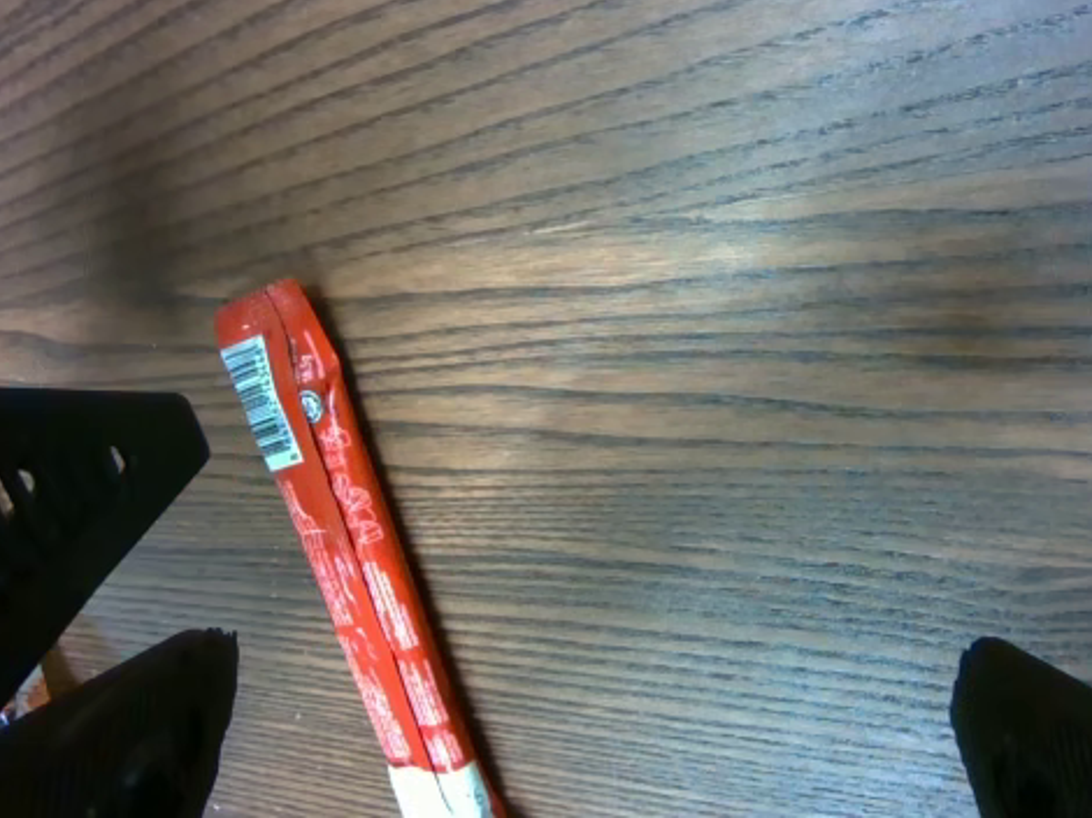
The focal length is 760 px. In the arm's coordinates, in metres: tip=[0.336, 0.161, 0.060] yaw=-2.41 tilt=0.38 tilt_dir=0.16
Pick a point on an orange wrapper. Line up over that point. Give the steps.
Orange wrapper: at (282, 361)
Where the gripper would land: (703, 493)
Offset right in the picture ≈ -0.098 m
Offset up in the picture ≈ 0.024 m
Picture right, in the arm's axes = (cos(yaw), sin(yaw)) = (cos(-2.41), sin(-2.41)) = (-0.744, -0.668)
Picture up, in the arm's axes = (-sin(yaw), cos(yaw)) = (0.668, -0.744)
Move = offset right * picture right + offset up * picture up = -0.098 * (-0.744, -0.668) + 0.024 * (0.668, -0.744) = (0.089, 0.048) m
Target = tip + move = (0.336, 0.161) + (0.089, 0.048) = (0.425, 0.209) m
Distance to move = sqrt(0.089^2 + 0.048^2) = 0.101 m
Lined up before moving (within 0.02 m)? 0.101 >= 0.02, so no
